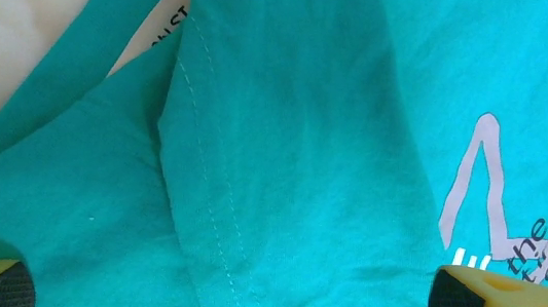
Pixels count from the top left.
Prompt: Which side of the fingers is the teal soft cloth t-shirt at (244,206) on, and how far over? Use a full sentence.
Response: For the fingers to line up with the teal soft cloth t-shirt at (244,206), the hand should shift 0.5 cm right.

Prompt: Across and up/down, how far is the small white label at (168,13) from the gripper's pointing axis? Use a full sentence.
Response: In the gripper's frame, pointing the fingers straight at the small white label at (168,13) calls for a shift of 1.5 cm left and 5.5 cm up.

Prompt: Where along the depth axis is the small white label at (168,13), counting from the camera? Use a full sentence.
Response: The estimated depth of the small white label at (168,13) from the camera is 10.0 cm.

